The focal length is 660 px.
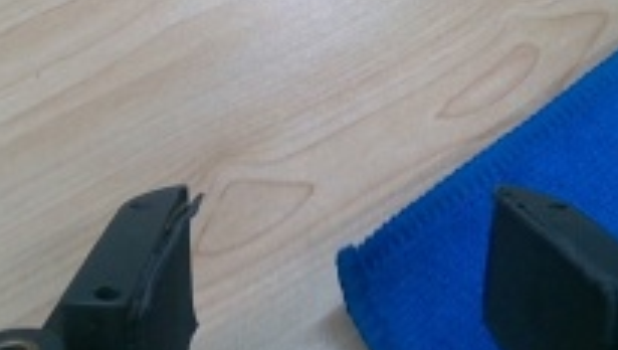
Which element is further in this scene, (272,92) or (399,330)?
(272,92)

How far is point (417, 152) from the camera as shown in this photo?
15.9 cm

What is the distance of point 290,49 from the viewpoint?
177mm

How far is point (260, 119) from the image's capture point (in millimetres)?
163

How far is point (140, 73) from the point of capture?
0.170 m

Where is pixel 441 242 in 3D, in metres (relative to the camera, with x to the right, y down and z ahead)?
(0.026, 0.014, 0.133)

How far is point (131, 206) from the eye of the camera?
9.4 cm

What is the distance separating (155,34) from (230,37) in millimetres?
21

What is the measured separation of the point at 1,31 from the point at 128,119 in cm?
5.0

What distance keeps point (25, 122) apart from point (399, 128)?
9.3cm

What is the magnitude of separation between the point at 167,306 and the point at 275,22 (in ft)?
0.378

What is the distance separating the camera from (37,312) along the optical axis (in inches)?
5.26

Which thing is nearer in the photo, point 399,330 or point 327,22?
point 399,330

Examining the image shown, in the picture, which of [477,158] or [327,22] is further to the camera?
[327,22]

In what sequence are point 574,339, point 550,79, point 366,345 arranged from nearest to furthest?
point 574,339
point 366,345
point 550,79

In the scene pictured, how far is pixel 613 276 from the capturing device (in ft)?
0.247

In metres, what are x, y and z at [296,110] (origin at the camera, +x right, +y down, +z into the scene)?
(-0.003, -0.016, 0.165)

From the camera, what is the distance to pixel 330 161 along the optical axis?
0.157 meters

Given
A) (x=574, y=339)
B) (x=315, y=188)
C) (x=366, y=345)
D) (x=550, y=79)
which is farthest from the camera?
(x=550, y=79)

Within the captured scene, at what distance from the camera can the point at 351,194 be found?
5.99 inches

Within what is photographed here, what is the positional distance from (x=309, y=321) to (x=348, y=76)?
68 millimetres

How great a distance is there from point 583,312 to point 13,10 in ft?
0.552

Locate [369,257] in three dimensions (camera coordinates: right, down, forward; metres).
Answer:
(0.012, 0.017, 0.137)
